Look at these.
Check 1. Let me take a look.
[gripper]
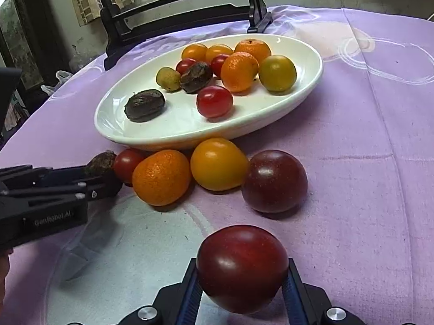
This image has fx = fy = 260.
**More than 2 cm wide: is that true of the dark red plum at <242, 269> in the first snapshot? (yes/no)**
Yes.

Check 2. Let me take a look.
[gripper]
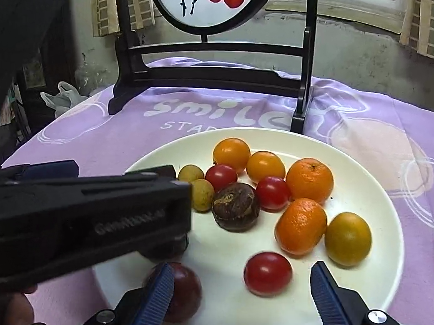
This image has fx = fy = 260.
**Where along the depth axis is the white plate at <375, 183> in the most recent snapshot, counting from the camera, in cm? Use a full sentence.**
From the lens, the white plate at <375, 183> in the most recent snapshot is about 22.2 cm away.

